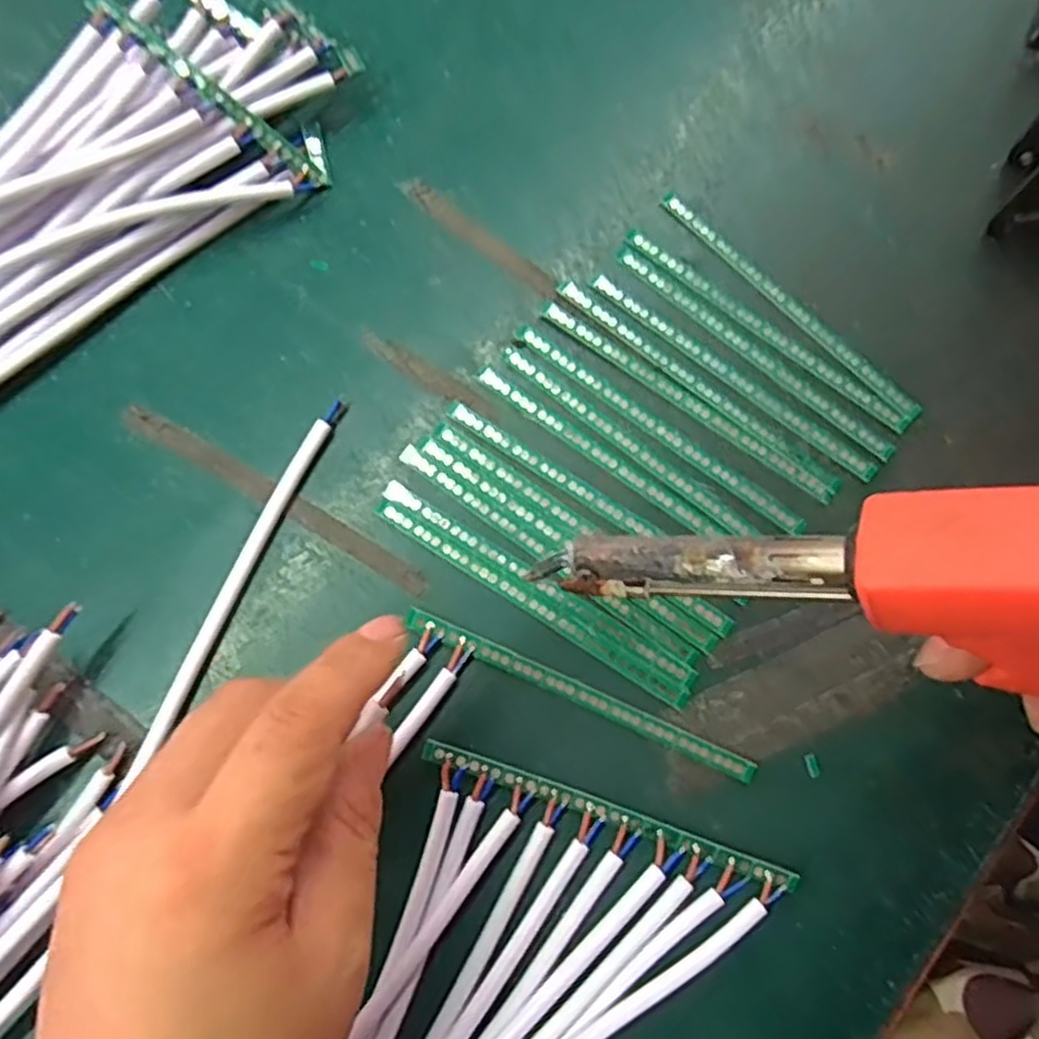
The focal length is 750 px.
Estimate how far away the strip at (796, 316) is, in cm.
30.4
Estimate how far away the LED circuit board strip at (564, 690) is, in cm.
27.1
